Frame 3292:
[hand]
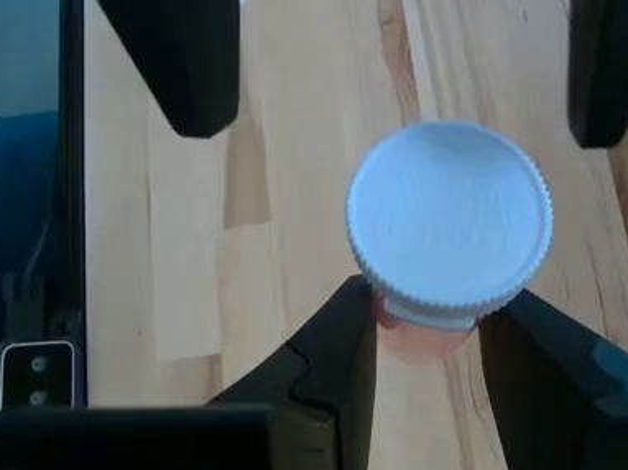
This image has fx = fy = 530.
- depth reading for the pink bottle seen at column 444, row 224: 7cm
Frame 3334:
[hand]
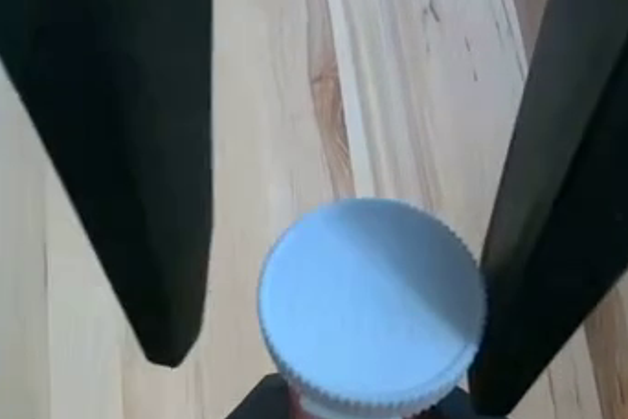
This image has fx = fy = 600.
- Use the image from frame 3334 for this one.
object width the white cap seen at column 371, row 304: 3cm
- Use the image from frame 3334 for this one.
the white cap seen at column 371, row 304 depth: 7cm
